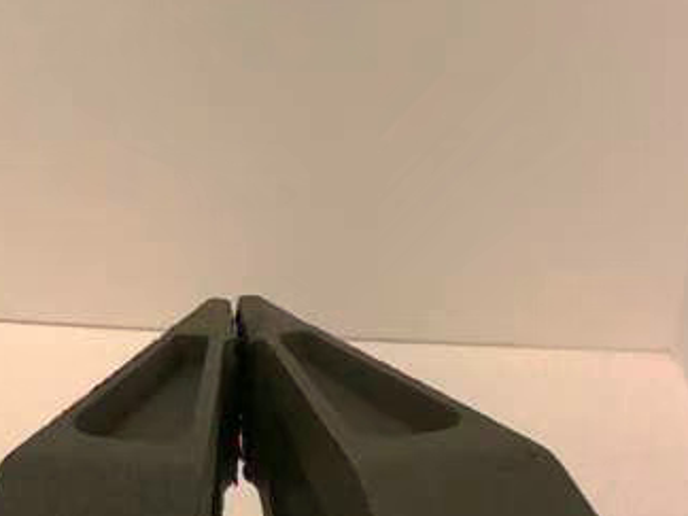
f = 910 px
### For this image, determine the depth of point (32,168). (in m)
0.606 metres

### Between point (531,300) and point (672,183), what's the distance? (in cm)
12.3 centimetres

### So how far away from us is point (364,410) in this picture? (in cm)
9.9 centimetres

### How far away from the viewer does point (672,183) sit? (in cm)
63.8 centimetres

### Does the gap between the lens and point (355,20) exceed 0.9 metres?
no

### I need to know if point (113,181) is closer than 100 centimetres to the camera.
yes

